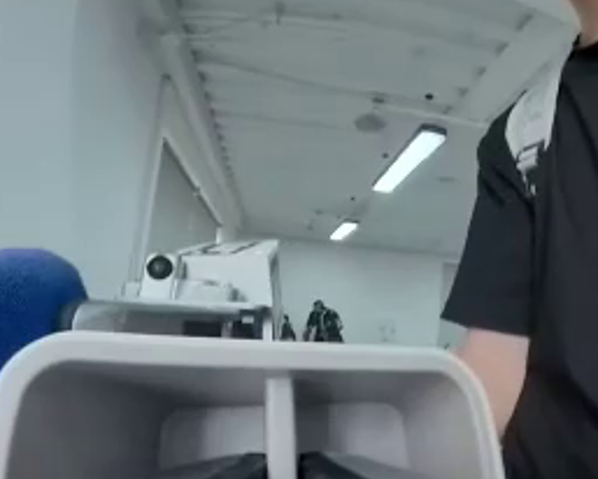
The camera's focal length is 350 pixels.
* **the spot at pixel column 333, row 115–the spot at pixel column 196, row 173 distance (meters):** 1.31
* **the spot at pixel column 196, row 173 depth value (meters):** 3.06
* **camera-to-spot at pixel column 91, row 266 distance (meters):** 1.32
* **depth at the spot at pixel column 278, row 43 (meters):** 1.91
* **the spot at pixel column 382, row 289 range from camera (meters):** 3.88
